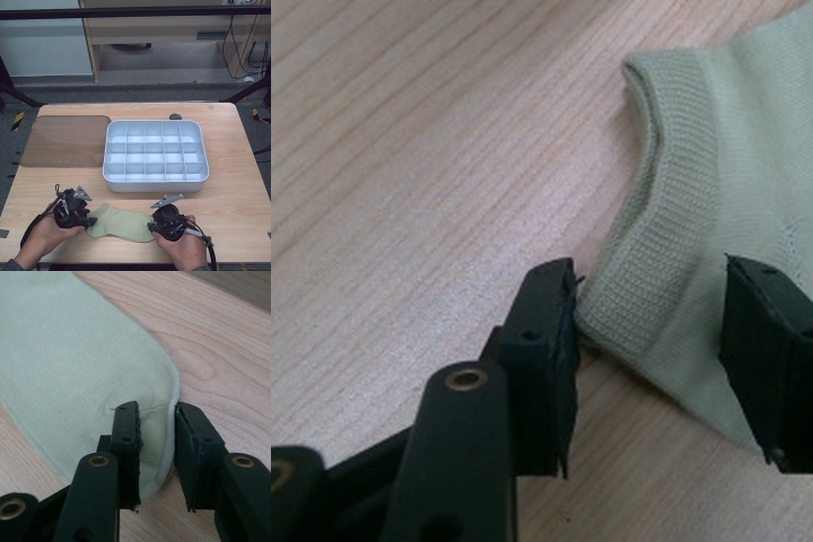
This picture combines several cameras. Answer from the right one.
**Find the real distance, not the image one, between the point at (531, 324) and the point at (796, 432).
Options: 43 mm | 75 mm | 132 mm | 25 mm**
43 mm

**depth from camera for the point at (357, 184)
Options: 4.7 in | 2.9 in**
4.7 in

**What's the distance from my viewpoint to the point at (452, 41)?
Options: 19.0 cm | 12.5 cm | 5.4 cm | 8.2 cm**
12.5 cm

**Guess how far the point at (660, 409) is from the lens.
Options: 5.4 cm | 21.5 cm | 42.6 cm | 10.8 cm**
10.8 cm

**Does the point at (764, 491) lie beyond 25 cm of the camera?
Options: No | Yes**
No

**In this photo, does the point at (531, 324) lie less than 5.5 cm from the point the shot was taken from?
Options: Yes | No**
No

